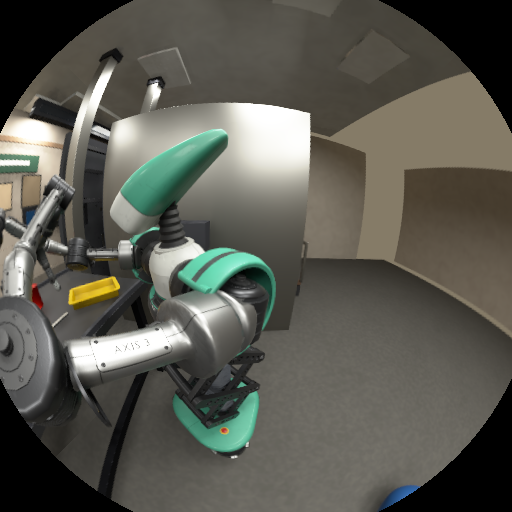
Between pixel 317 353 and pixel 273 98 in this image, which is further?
pixel 273 98

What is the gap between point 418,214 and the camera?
12.225 ft

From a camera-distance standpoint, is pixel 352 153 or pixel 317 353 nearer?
pixel 317 353

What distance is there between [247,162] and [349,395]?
83.72 inches

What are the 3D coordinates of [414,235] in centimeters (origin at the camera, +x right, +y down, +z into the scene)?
(534.2, -69.1, 398.0)

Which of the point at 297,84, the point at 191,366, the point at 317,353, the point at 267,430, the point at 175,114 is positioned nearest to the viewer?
the point at 191,366

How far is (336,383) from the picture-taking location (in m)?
1.07

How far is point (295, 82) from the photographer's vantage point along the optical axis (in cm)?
163.4

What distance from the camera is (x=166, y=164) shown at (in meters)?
0.23

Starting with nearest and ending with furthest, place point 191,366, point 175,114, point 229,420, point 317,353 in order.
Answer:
point 191,366 < point 229,420 < point 175,114 < point 317,353

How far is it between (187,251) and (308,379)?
1458 millimetres

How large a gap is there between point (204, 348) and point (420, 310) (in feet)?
11.78

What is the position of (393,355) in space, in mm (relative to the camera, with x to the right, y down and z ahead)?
(1517, 1098, 1223)

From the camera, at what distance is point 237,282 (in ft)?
0.84

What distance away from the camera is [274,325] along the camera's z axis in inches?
69.96

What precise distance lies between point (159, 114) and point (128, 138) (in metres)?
0.38

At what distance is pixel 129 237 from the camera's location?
4.399 feet

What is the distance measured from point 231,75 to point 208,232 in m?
2.56

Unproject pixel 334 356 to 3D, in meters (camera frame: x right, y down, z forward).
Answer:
(0.786, 1.006, 1.383)

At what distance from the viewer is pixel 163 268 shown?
32.4 centimetres

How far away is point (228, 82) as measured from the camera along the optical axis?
67.61 inches

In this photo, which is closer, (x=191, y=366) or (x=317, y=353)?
(x=191, y=366)

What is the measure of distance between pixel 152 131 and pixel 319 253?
4.71 metres
